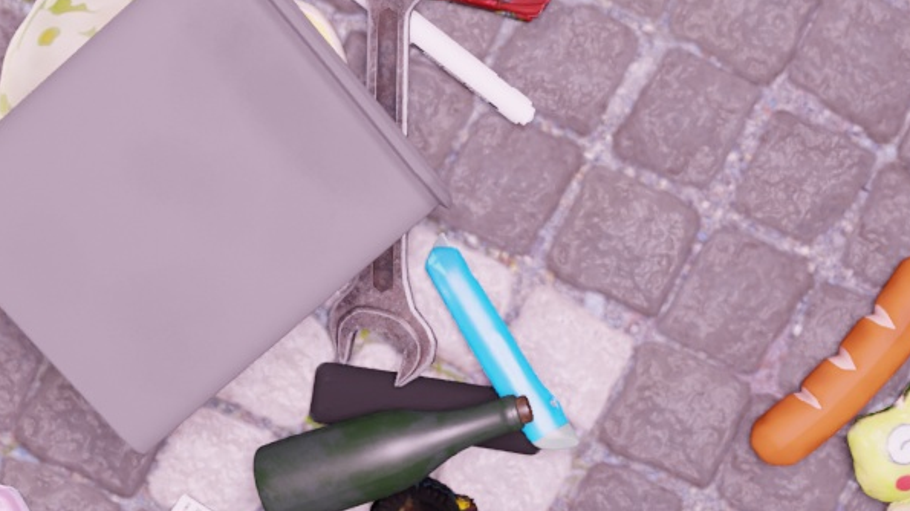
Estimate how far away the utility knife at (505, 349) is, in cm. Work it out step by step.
Edges: (430, 249), (562, 449)
Physical size across the line of sight: about 15.0 cm
Size in pixels = sqrt((562 - 430)^2 + (449 - 249)^2) = 240 px
Focal length: about 1400 px
Depth = focal length * physical size / size in pixels = 1400 * 15.0 / 240 = 87.5 cm
